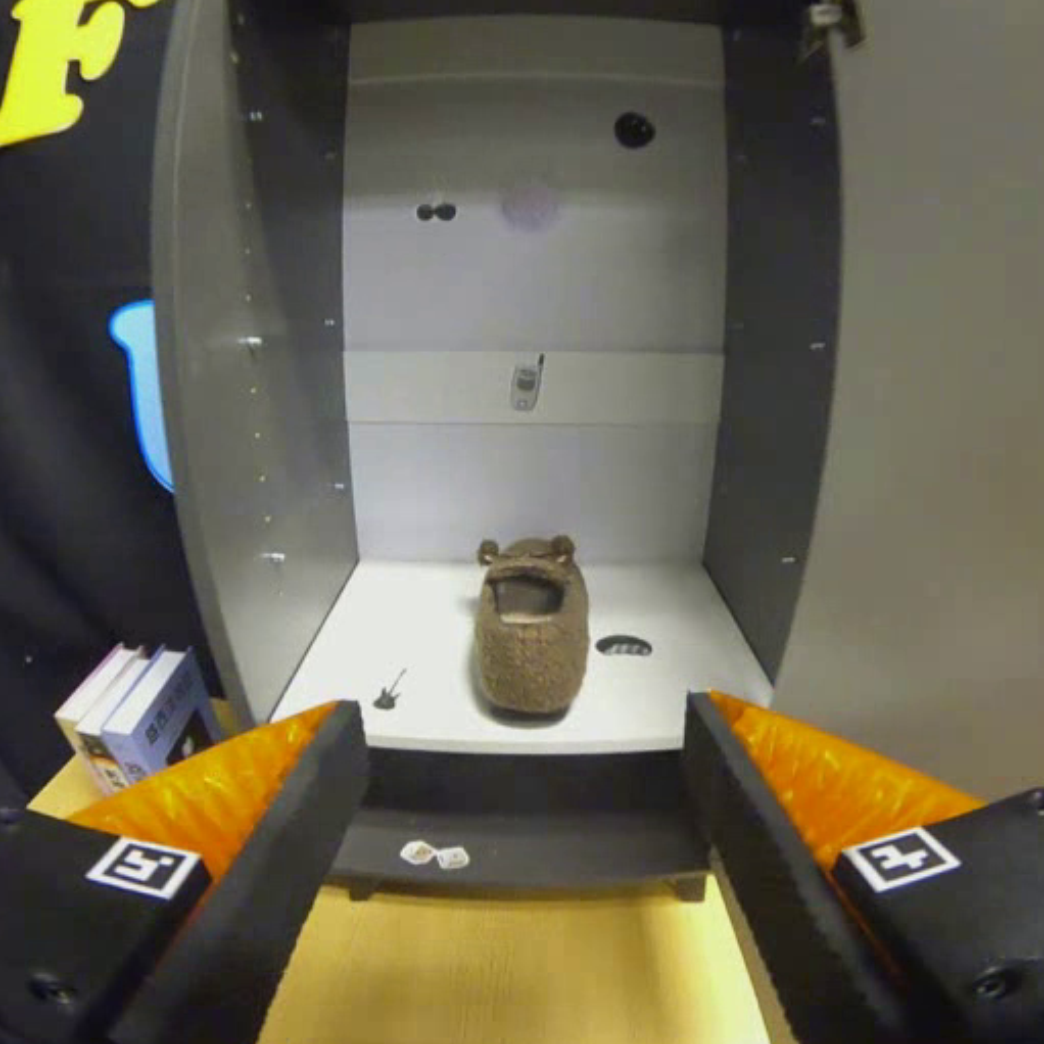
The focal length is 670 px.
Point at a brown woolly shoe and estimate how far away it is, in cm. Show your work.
Position in the image: (528, 591)
Edge pixels: (479, 626), (587, 626)
Apparent size = 587 - 479 = 108 px
True size ≈ 6.6 cm
Distance from the camera = focal length × true size / apparent size = 670 × 6.6 / 108 = 40.9 cm
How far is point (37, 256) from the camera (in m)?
0.686
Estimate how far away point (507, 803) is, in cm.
50.8
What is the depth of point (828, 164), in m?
0.336
